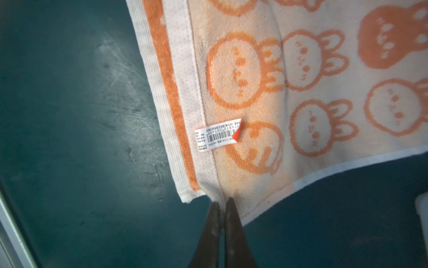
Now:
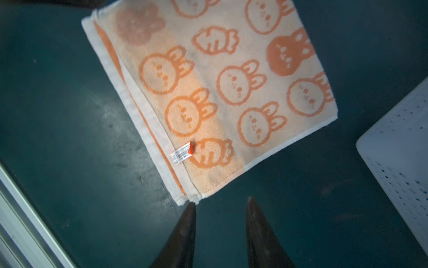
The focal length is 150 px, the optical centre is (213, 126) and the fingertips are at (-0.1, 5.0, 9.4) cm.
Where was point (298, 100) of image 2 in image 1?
[380, 108]
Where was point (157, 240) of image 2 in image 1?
[132, 233]
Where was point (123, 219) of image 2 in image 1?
[94, 196]
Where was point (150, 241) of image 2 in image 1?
[123, 232]
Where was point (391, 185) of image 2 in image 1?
out of view
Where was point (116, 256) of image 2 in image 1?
[75, 236]
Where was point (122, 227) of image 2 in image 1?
[90, 205]
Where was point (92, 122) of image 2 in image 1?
[82, 54]
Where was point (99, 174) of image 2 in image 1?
[75, 128]
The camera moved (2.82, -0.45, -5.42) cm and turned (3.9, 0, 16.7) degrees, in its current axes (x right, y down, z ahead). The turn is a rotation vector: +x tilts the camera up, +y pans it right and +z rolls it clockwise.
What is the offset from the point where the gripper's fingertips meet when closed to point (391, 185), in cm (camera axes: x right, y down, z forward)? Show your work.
Same point in image 1: out of view, so can't triangulate
Depth by eye ≈ 19.3 cm
Right of the camera ≈ 22.9 cm
Down from the camera ≈ 7.2 cm
Offset = (right, down, depth) - fingertips = (22.9, 7.2, 19.3) - (-0.1, 5.0, 9.4) = (23.0, 2.2, 9.9) cm
If I closed now, would that point be between the fingertips? no
